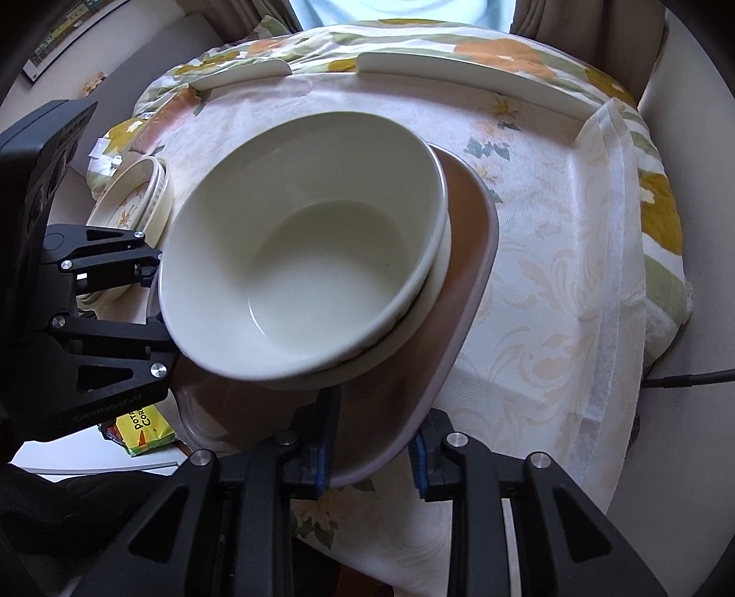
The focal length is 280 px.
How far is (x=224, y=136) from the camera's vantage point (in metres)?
0.249

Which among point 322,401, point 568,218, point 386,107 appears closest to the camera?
point 322,401

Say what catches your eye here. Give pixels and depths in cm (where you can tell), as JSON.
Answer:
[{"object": "black cable", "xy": [689, 379]}, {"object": "yellow-green packet", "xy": [143, 432], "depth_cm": 72.6}, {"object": "brown plate", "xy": [464, 285], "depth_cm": 9.8}]

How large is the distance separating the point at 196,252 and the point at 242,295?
0.034m

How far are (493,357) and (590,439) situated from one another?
0.069 metres

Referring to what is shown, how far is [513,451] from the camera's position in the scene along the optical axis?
0.393ft

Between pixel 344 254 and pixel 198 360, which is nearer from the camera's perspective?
pixel 198 360

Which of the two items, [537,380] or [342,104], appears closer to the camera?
[537,380]

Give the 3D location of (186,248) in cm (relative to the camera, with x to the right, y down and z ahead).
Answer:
(-8.2, -2.9, 10.5)

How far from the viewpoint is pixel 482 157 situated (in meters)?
0.176

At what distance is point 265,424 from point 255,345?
1.39 inches

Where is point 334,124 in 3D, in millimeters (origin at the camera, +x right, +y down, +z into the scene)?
(-15, -85, 106)

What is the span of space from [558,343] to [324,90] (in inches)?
12.71

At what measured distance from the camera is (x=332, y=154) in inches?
4.69

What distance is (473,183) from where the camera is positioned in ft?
0.328

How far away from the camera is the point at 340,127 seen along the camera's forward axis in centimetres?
10.6

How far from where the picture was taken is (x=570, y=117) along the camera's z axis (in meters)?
0.157

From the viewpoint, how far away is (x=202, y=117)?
11.41 inches
